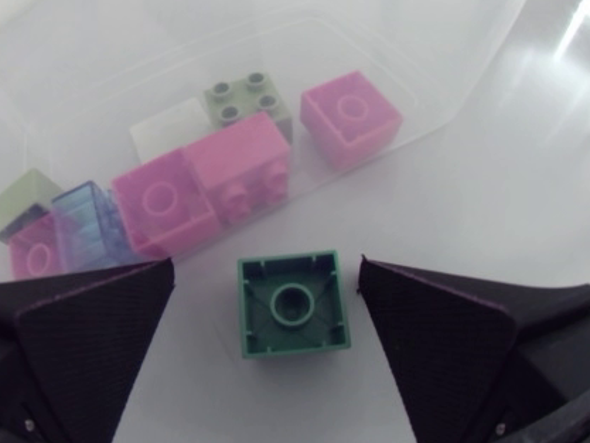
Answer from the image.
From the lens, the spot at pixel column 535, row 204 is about 0.132 metres away.
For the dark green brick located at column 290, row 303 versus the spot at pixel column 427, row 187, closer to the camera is the dark green brick located at column 290, row 303.
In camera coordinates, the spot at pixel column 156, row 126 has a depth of 0.148 metres.
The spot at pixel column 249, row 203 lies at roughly 0.120 metres from the camera.
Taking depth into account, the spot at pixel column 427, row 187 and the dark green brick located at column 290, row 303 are 0.082 metres apart.
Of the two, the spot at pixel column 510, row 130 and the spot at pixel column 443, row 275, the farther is the spot at pixel column 510, row 130.
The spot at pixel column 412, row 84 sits 0.164 metres from the camera.
